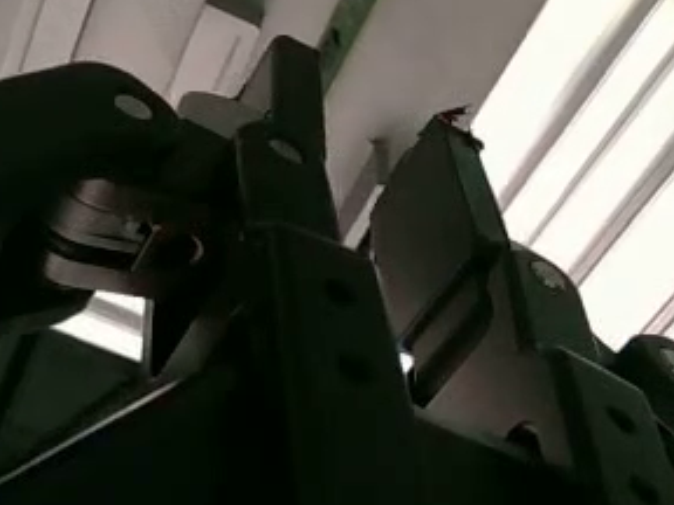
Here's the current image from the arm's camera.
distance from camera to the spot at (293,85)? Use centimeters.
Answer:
13.4
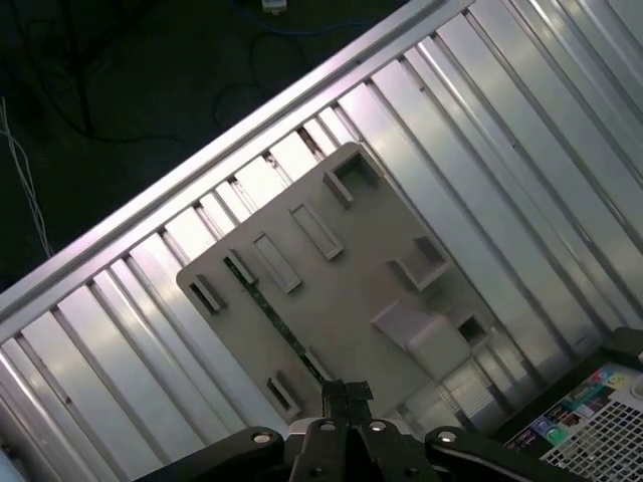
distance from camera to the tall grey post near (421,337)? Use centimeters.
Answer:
22.4
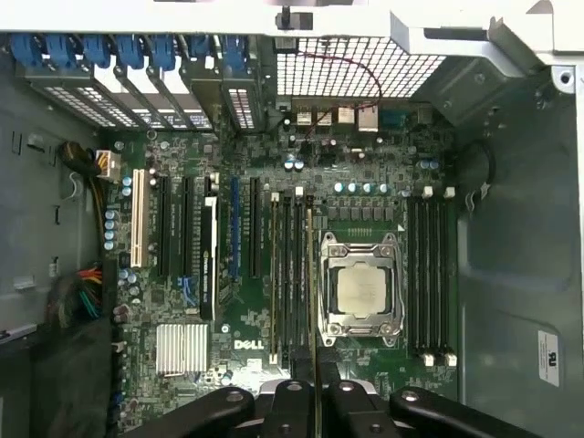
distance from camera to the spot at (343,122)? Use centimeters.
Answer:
30.9
